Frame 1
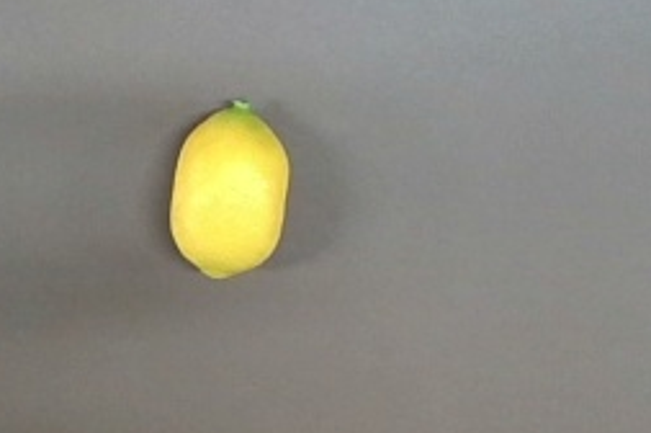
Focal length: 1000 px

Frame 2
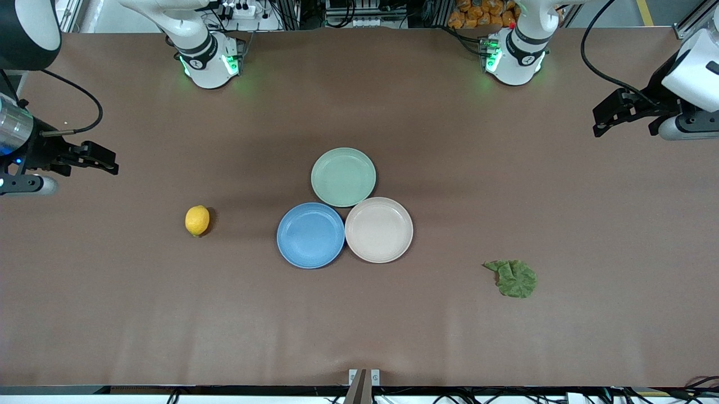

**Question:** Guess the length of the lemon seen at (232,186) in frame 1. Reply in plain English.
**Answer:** Judging from the image, the lemon seen at (232,186) in frame 1 is about 88 millimetres long.

